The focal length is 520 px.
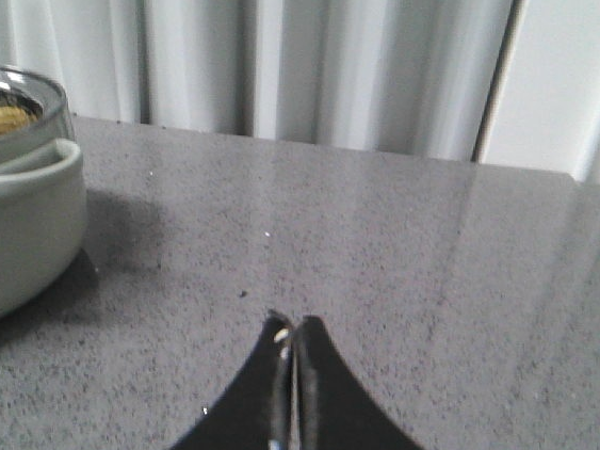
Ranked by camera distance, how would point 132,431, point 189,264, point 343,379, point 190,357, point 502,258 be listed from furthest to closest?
point 502,258, point 189,264, point 190,357, point 132,431, point 343,379

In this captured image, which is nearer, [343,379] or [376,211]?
[343,379]

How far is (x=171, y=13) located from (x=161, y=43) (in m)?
0.04

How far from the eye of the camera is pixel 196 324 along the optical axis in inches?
14.77

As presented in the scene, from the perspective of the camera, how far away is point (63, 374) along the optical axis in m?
0.33

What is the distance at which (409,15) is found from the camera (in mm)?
652

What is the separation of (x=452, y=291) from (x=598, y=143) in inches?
14.78

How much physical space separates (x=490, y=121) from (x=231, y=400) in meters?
0.69

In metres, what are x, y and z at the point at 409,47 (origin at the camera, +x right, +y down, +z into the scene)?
(0.143, -0.231, 0.675)

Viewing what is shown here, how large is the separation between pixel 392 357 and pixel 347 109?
16.79 inches

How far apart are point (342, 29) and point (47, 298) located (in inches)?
18.75

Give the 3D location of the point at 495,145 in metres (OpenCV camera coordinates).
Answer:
(0.262, -0.107, 0.702)

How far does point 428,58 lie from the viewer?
67.7cm

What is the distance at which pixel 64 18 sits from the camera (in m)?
0.67

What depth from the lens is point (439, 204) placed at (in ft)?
1.92

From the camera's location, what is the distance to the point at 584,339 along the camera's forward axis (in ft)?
1.31

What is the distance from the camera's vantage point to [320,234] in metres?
0.50

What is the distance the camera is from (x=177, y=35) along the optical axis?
66.6cm

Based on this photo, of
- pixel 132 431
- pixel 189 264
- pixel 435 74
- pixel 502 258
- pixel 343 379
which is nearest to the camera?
pixel 343 379

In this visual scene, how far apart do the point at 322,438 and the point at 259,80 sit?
2.186ft

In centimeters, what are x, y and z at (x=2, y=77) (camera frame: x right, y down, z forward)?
(-24.7, -12.3, 43.4)

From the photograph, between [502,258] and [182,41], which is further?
[182,41]

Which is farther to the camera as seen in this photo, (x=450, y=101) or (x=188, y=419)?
(x=450, y=101)
